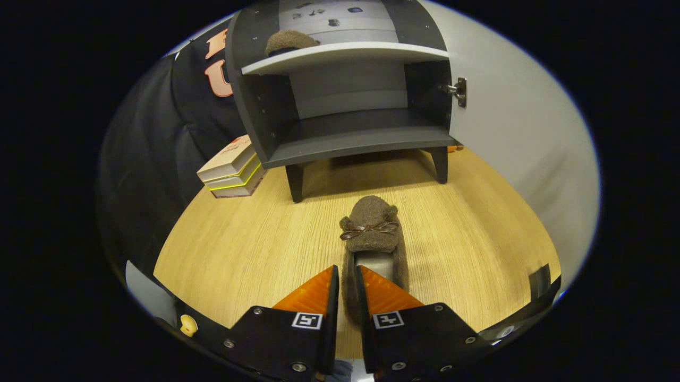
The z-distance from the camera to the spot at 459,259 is 17.2 centimetres.
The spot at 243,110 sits 18.5 centimetres from the camera.
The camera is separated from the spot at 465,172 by 30.6 centimetres.
